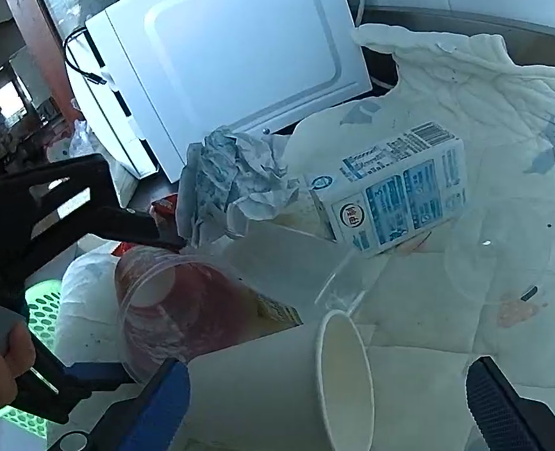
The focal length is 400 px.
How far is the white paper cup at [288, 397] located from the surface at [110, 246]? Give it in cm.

That's roughly 36.3 cm.

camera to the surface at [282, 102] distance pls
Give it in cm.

I'd say 48.0 cm.

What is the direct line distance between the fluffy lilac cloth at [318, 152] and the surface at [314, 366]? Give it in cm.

I'd need a view that shows the fluffy lilac cloth, and this one doesn't.

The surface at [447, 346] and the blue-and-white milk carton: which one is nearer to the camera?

That's the surface at [447, 346].

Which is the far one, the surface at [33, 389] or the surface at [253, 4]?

The surface at [253, 4] is further.

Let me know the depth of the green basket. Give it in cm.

It's about 62.2 cm away.

